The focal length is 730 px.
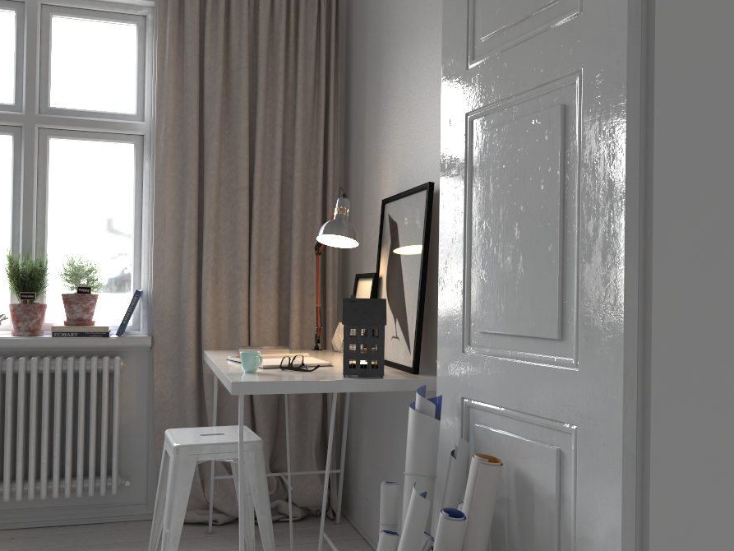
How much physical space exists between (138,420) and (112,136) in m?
1.31

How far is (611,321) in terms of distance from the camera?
139 centimetres

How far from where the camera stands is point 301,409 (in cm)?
328

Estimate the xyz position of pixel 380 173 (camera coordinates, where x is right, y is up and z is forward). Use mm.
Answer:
(57, 416, 2996)

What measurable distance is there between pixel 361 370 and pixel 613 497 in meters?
0.96

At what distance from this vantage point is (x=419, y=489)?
1.78 metres

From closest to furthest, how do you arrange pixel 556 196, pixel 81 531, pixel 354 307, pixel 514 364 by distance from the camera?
pixel 556 196 < pixel 514 364 < pixel 354 307 < pixel 81 531

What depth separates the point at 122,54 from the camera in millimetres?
3398

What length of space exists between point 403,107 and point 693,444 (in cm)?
172

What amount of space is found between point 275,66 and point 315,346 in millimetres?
1311

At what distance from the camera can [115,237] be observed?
337 centimetres

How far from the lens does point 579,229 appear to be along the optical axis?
4.85 feet

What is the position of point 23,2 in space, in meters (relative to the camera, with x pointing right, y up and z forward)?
(-1.54, 1.22, 3.26)

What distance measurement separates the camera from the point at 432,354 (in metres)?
2.41

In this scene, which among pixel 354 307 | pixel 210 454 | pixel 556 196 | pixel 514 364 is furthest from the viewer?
pixel 210 454

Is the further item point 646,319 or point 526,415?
point 526,415

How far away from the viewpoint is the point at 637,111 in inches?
54.2

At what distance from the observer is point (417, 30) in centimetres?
262

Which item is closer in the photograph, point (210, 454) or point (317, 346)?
point (210, 454)

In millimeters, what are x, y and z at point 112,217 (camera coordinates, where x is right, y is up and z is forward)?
(-1182, 269, 3370)

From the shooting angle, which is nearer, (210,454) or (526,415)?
(526,415)

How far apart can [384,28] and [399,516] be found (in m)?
1.92

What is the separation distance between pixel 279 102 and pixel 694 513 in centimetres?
255
